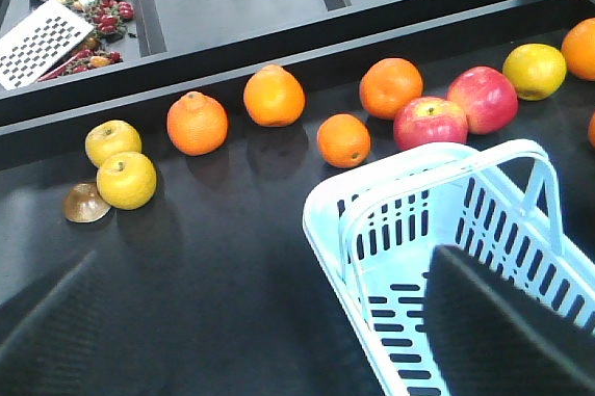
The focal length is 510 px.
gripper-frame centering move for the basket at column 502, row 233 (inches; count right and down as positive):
(9.1, 7.1)
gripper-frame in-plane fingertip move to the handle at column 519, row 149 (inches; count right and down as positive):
(7.6, 2.6)
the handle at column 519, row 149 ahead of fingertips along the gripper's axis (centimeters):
25.6
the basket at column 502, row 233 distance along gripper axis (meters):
0.329
